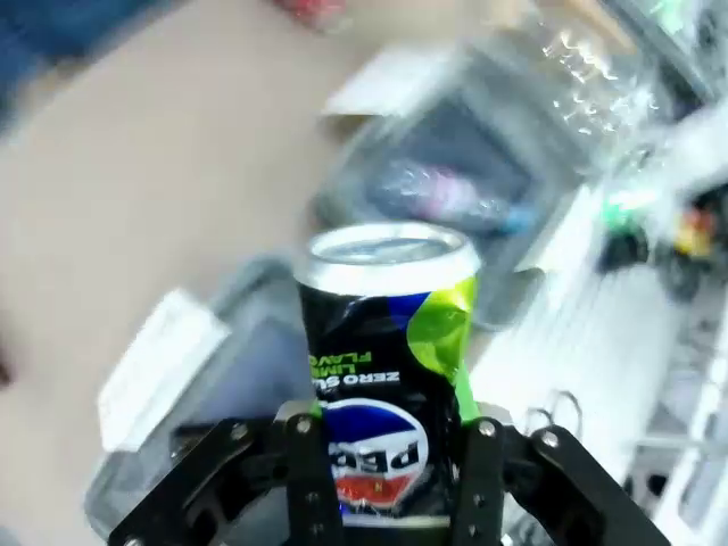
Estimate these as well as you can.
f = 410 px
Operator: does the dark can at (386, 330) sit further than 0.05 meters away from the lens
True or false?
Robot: true
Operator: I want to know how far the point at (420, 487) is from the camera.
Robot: 0.117 meters from the camera.
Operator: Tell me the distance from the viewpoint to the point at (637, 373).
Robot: 0.692 meters.
